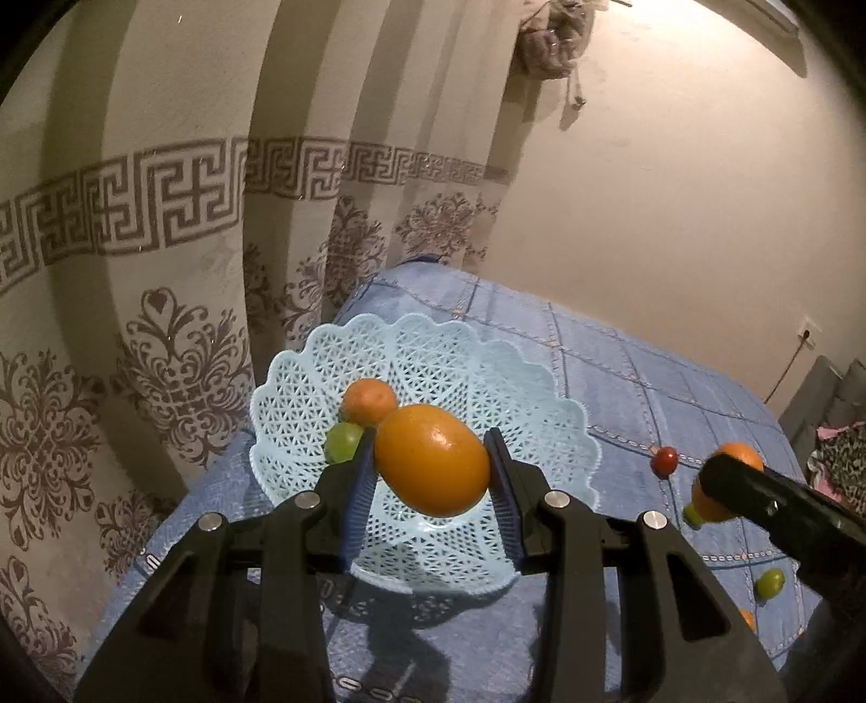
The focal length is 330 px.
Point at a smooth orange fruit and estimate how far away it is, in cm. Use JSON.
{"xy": [431, 459], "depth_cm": 9.7}
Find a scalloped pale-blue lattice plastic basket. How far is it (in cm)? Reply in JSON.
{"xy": [437, 364], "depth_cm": 27.6}
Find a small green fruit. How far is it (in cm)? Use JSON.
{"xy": [341, 440], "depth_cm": 19.3}
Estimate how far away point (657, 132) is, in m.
0.706
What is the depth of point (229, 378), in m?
0.186
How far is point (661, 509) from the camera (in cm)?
22.2
